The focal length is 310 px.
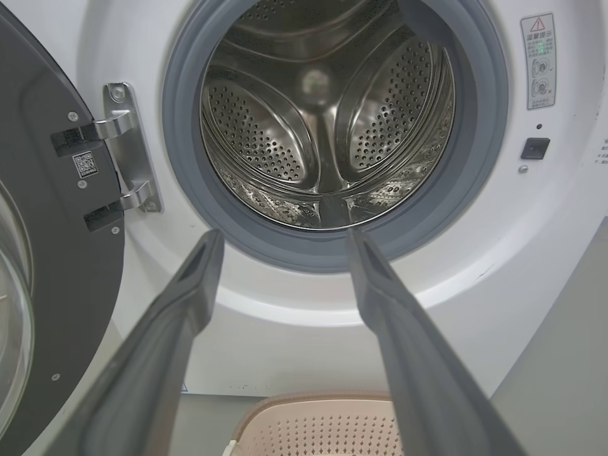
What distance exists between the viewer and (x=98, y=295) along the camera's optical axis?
1.025 ft

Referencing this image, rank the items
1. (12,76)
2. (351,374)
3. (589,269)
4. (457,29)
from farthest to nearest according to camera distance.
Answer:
(589,269), (351,374), (457,29), (12,76)

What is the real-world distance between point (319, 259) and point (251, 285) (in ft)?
0.34

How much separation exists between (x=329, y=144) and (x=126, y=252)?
1.624ft

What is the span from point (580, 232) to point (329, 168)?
0.50m

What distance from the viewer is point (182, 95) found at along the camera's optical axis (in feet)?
0.96

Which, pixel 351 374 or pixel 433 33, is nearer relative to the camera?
pixel 433 33

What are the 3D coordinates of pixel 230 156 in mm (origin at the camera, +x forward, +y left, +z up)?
(741, 177, 173)

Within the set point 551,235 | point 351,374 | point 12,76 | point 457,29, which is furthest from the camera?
point 351,374

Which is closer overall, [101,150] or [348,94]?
[101,150]

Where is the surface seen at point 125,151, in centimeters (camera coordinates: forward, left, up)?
(32.1, 19.0, 8.1)

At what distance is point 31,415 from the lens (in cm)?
28.0

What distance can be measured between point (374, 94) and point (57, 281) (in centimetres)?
63.7

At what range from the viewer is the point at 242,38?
1.925 feet

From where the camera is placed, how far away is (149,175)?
0.34 meters

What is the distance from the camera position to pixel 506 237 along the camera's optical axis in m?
0.37

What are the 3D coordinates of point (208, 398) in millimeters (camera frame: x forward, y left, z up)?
(584, 181, -320)

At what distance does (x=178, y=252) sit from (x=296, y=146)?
1.362ft

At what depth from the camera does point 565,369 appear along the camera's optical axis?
2.086ft

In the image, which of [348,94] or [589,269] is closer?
[348,94]

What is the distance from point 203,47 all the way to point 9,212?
0.686ft

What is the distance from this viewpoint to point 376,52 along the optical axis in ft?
2.03

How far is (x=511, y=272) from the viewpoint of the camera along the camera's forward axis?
38.5 centimetres
